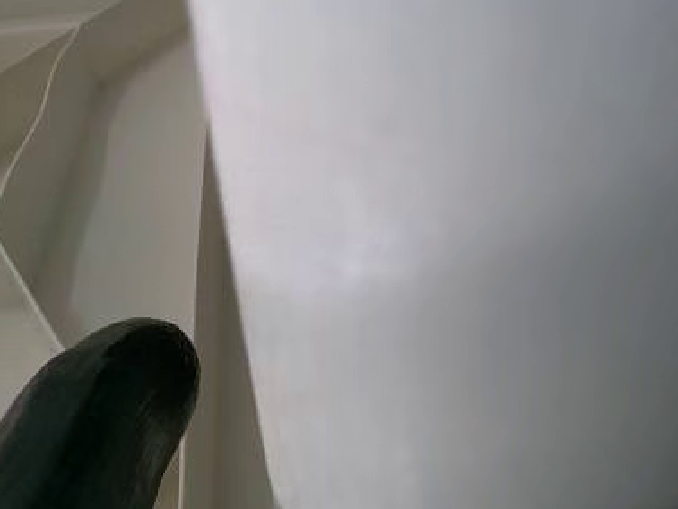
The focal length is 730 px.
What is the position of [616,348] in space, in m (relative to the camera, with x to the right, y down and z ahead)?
(0.022, 0.008, 0.059)

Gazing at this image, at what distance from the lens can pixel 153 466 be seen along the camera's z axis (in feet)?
0.258

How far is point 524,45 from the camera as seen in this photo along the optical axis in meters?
0.054

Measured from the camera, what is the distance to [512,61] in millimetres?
54

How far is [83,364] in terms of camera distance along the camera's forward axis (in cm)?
7.8

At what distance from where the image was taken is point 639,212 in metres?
0.057

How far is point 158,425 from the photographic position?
81mm

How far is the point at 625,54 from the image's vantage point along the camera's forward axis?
0.053m

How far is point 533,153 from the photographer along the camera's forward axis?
0.185 feet

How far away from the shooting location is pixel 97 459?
0.067m
